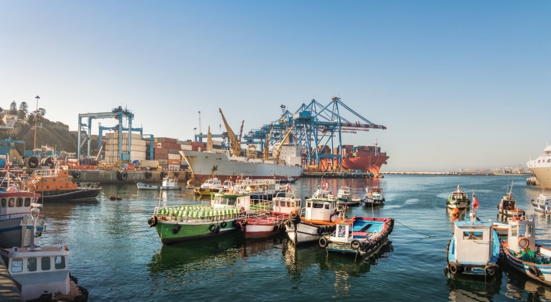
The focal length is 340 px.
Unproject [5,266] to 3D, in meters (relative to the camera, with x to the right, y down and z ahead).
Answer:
(-10.47, 4.46, 13.16)

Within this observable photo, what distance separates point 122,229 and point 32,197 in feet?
34.3

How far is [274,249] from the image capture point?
2839 cm

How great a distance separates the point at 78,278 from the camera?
65.8ft

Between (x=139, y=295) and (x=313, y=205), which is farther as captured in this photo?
(x=313, y=205)

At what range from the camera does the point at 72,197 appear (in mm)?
55406

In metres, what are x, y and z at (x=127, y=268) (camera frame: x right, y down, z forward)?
(-9.81, 7.76, 22.50)

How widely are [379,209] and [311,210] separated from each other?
2838 centimetres

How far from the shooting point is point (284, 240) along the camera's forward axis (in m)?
31.6

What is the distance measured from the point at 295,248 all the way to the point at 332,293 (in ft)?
30.9

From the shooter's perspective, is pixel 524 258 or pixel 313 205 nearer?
pixel 524 258

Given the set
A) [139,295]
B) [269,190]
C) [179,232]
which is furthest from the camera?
[269,190]

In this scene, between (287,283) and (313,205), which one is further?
(313,205)

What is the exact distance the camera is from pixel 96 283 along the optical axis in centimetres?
1942

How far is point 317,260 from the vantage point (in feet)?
82.4

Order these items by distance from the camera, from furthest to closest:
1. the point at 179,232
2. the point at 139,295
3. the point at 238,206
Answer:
1. the point at 238,206
2. the point at 179,232
3. the point at 139,295

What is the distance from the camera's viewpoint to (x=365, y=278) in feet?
70.5

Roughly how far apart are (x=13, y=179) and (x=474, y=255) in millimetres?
68847

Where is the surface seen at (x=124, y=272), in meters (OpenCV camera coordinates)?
(-9.63, 7.72, 21.69)

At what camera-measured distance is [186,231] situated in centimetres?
2809

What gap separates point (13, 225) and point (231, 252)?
14868 mm

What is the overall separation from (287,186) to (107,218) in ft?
90.1

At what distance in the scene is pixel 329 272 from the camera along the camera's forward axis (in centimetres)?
2255
